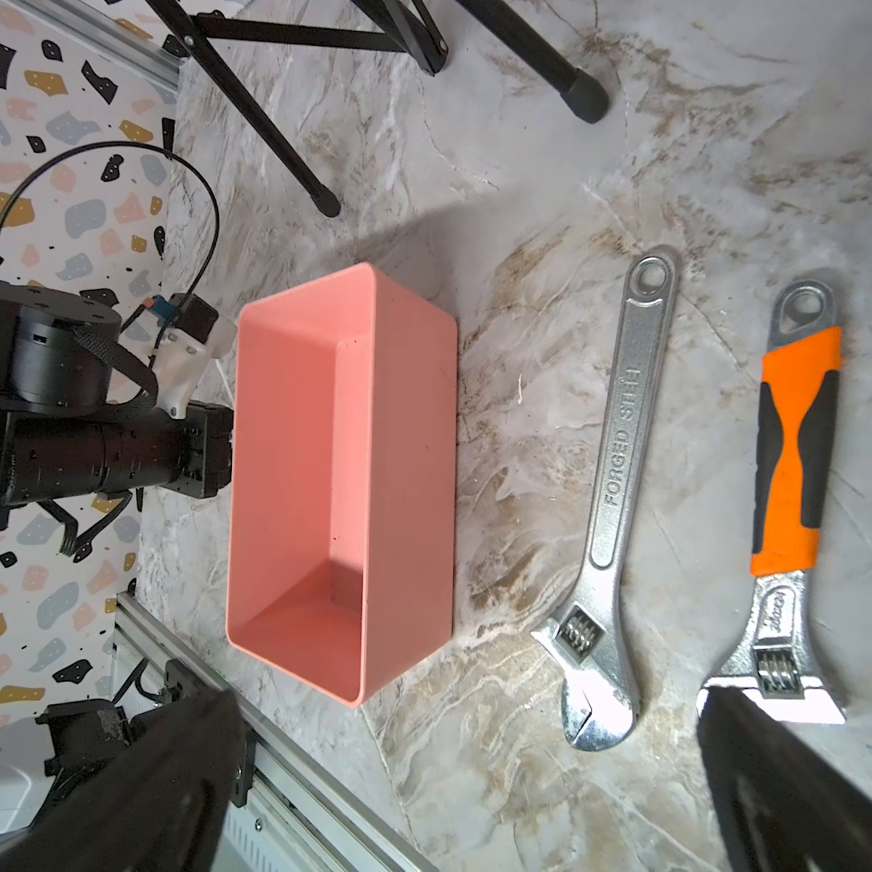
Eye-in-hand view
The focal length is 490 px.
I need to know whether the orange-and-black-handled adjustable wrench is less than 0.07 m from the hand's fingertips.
no
